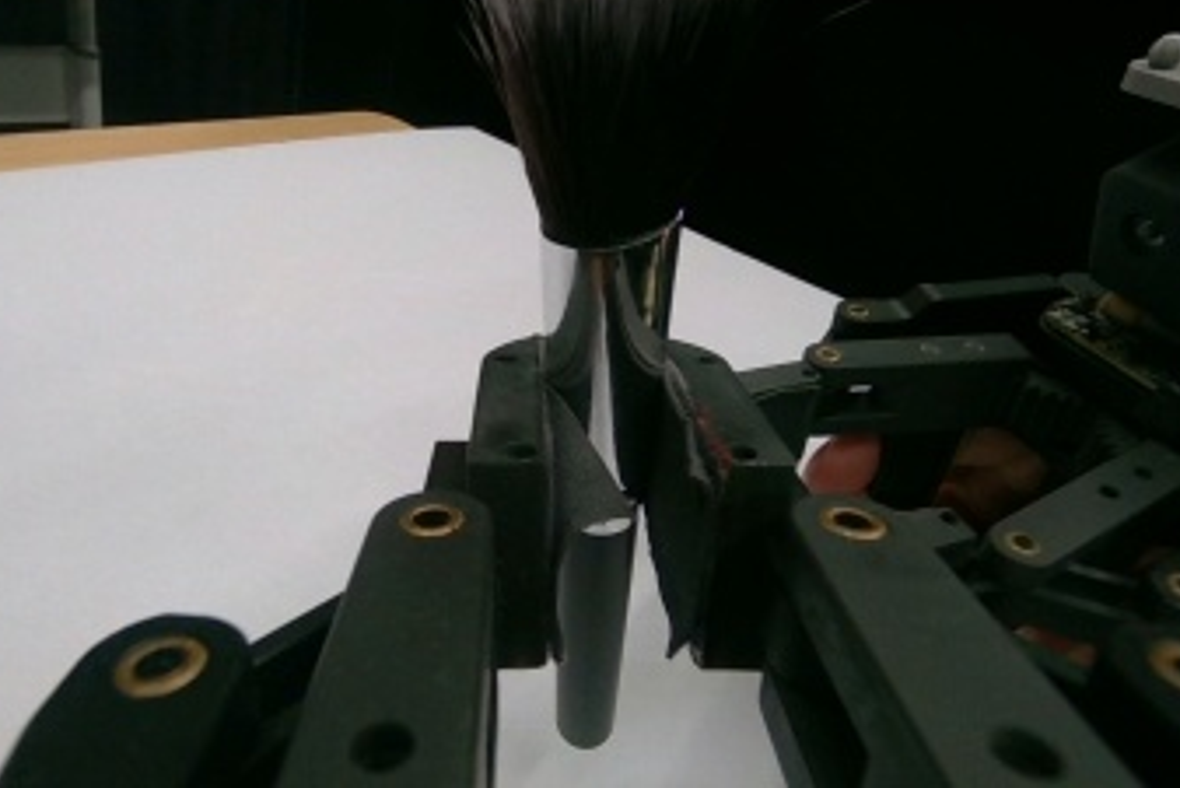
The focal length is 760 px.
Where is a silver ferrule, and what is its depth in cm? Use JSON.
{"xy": [607, 288], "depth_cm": 8.7}
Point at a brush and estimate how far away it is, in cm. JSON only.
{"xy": [618, 26], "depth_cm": 7.0}
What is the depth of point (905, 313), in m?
0.187
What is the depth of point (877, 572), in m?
0.065
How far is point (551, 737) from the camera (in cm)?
18.6
